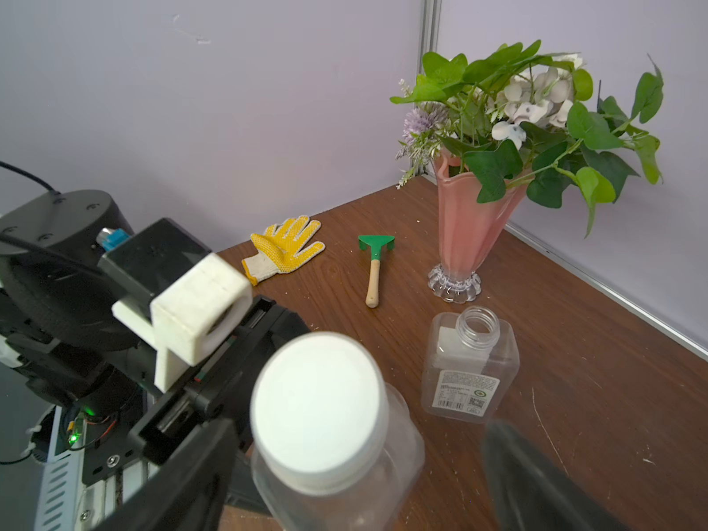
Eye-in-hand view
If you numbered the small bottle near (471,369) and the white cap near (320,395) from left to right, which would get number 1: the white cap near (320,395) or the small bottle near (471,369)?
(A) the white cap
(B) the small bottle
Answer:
(A) the white cap
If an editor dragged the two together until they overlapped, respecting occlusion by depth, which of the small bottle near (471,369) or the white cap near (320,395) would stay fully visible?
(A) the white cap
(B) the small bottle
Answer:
(A) the white cap
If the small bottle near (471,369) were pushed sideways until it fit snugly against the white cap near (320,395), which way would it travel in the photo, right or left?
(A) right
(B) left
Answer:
(B) left
